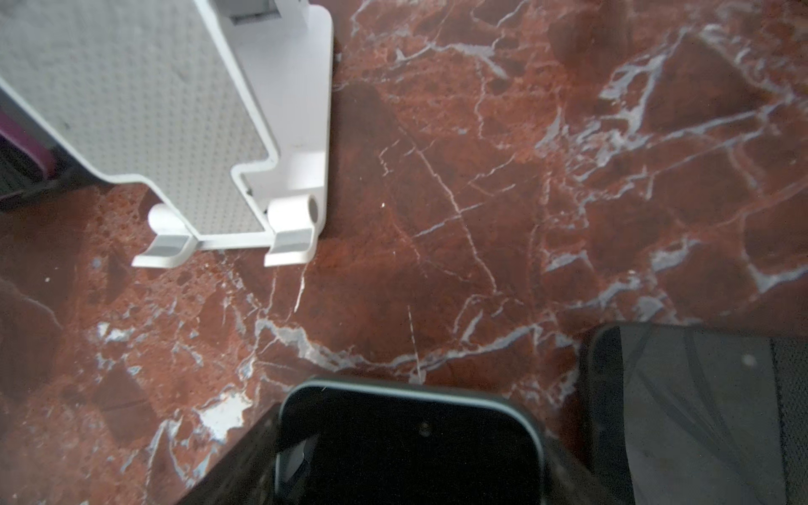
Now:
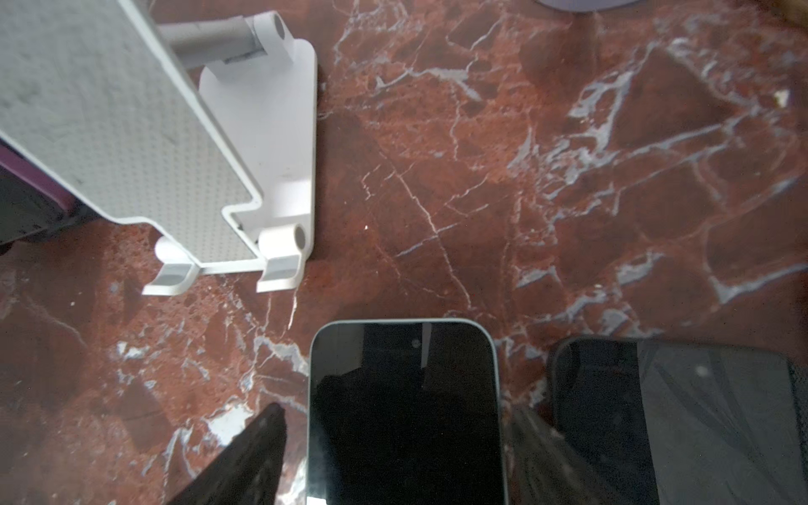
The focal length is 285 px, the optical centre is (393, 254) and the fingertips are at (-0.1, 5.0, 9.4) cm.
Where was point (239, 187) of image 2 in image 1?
[254, 141]
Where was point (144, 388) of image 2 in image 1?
[127, 374]
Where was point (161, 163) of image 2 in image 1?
[166, 105]
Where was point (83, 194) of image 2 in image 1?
[70, 142]
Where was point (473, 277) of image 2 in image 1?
[499, 261]
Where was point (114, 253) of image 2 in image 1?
[98, 226]
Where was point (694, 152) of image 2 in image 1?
[729, 138]
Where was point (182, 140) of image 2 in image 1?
[195, 76]
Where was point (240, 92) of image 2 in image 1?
[250, 57]
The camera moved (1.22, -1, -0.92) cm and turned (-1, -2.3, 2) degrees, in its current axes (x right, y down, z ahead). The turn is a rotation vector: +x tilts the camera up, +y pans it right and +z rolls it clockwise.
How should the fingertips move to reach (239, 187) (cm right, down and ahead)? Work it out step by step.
Same point in image 1: (254, 141)
Lens distortion: small
With the camera's turn undone = (254, 141) rotated by (1, 2.3, -2) degrees = (263, 142)
Shift in y = 142 - 187 = -45 px
Pixels from centre = 142 - 254 = -112 px
Depth = (focal length · move down - pixels from centre · move ahead) / shift = (285 · (-1) - (-112) · (-0.92)) / (-45) = (-285 - 103.04) / (-45) = -388.04 / (-45) = 8.6 cm
Right of the camera = (x - centre x) · depth / focal length = (239 - 393) · 8.6 / 285 = -4.6 cm
Down from the camera = (y - centre y) · depth / focal length = (187 - 254) · 8.6 / 285 = -2.0 cm
From the fingertips = (right, down, depth) - fingertips = (-4.6, -2.0, 8.6) - (-0.1, 5.0, 9.4) = (-4.5, -7.0, -0.8) cm
Between the fingers? no
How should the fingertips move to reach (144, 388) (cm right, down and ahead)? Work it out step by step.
Same point in image 1: (127, 374)
Lens distortion: small, but non-square pixels can throw off triangulation
Depth ≈ 13.5 cm
Right of the camera ≈ -11.8 cm
Down from the camera ≈ 5.9 cm
From the fingertips = (right, down, depth) - fingertips = (-11.8, 5.9, 13.5) - (-0.1, 5.0, 9.4) = (-11.7, 0.9, 4.1) cm
Between the fingers? no
